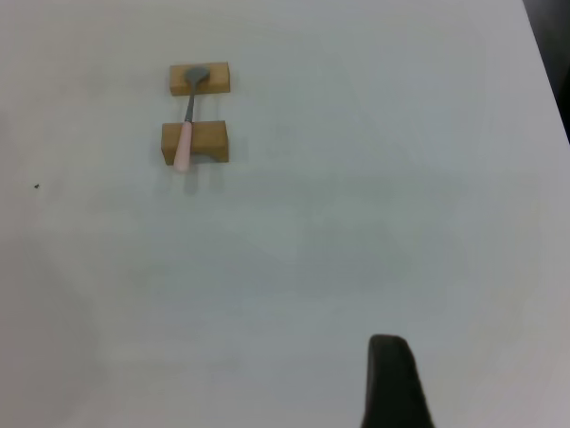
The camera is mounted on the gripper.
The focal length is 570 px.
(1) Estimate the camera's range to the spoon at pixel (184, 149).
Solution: 532 millimetres.
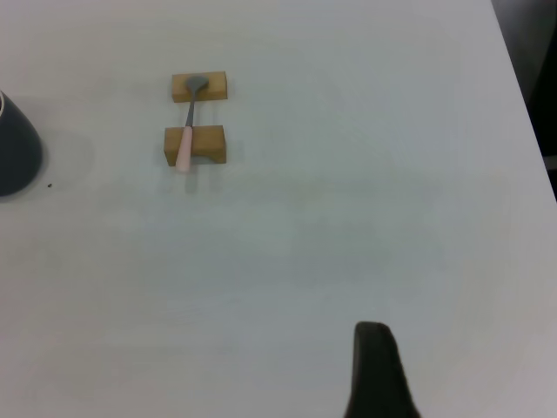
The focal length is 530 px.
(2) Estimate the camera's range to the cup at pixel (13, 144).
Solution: 514 millimetres.
